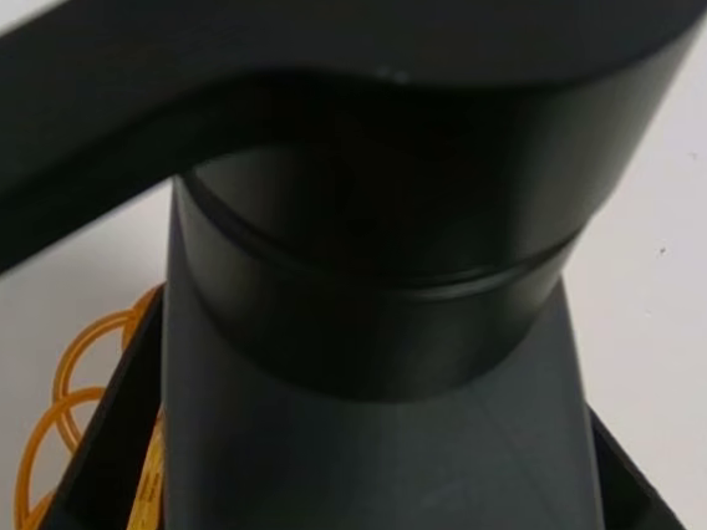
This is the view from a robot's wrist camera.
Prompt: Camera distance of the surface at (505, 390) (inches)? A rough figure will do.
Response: Around 3 in.

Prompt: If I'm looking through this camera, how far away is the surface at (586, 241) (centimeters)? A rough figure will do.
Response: Around 30 cm.

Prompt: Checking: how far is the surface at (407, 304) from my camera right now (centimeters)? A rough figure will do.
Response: Around 6 cm.

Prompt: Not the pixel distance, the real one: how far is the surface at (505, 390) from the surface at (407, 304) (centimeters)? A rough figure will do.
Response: Around 2 cm.

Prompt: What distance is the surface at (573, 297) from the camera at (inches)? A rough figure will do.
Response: Around 11 in.

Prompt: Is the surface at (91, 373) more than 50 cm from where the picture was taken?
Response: No.

